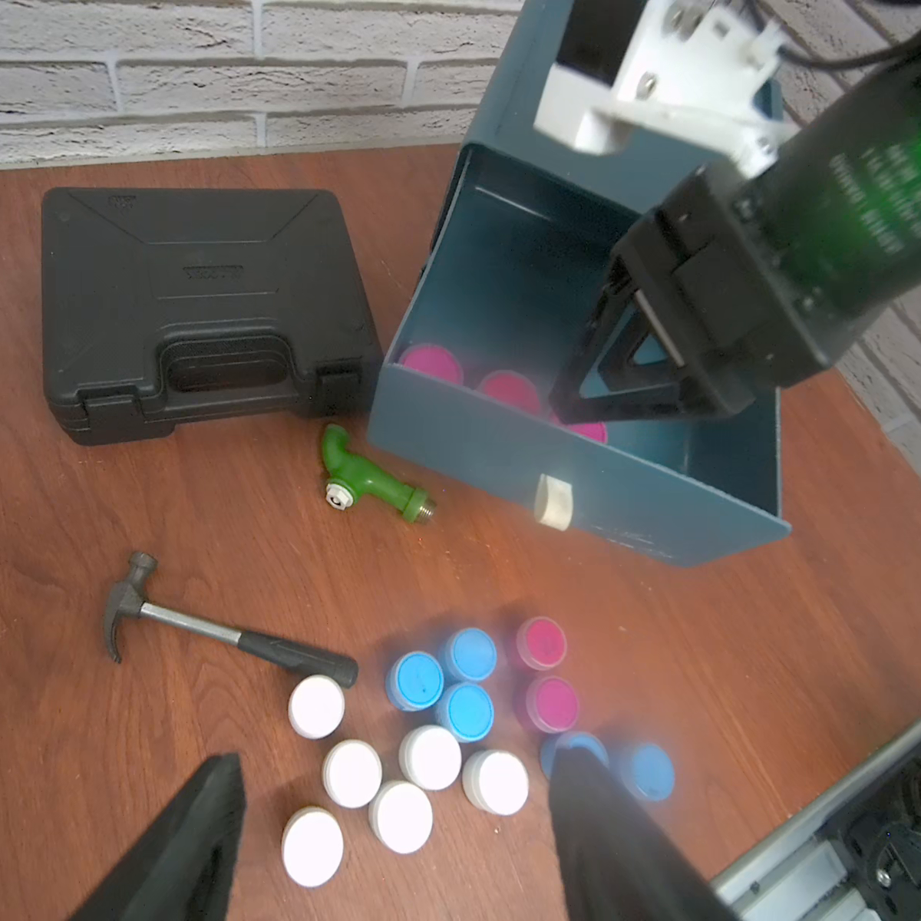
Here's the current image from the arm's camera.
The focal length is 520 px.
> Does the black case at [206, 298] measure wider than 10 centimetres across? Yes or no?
Yes
